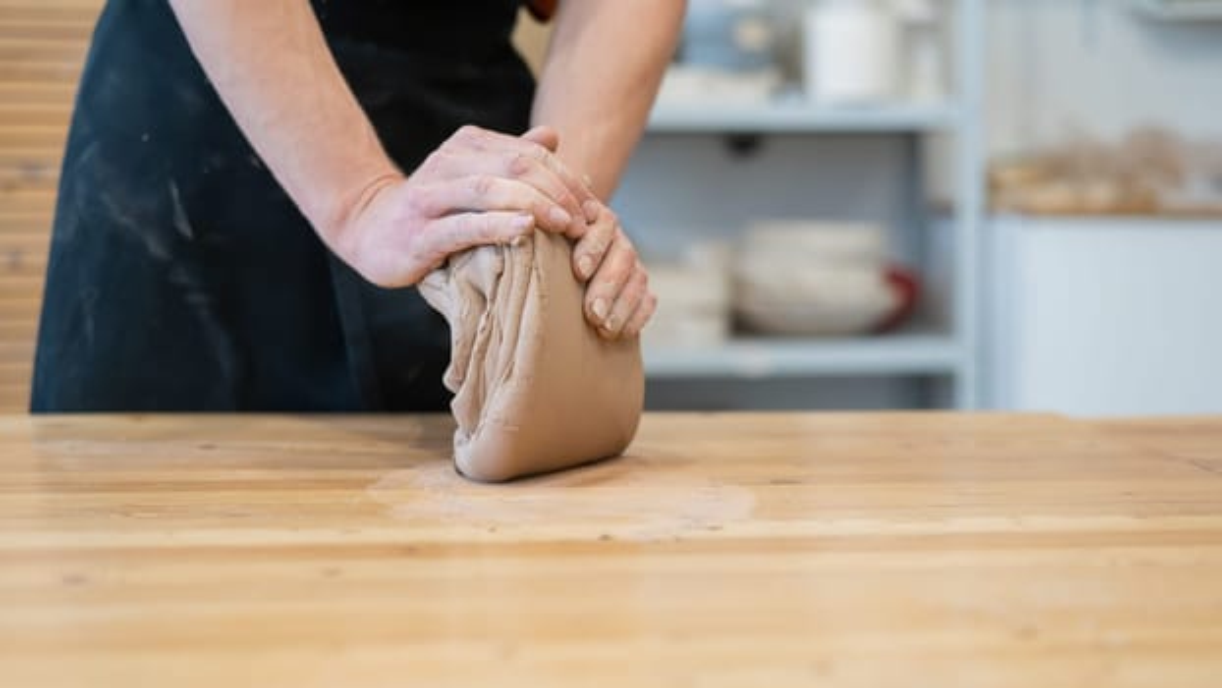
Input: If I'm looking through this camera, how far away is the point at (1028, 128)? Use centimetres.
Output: 347.0
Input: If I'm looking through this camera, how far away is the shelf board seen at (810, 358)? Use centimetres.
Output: 311.0
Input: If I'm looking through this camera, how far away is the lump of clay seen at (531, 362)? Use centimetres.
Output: 160.0
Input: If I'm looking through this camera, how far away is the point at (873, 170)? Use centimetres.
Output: 350.0
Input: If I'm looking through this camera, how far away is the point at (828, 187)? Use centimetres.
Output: 350.2
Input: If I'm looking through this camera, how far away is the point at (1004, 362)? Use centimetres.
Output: 316.4
